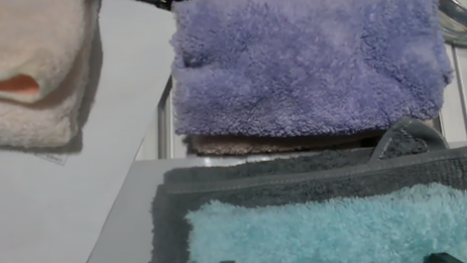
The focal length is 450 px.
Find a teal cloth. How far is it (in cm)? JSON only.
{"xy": [308, 247], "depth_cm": 20.6}
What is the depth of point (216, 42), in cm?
23.9
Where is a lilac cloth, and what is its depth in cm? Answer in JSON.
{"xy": [299, 65], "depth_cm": 24.3}
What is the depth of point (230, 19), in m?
0.237
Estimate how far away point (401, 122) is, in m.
0.256
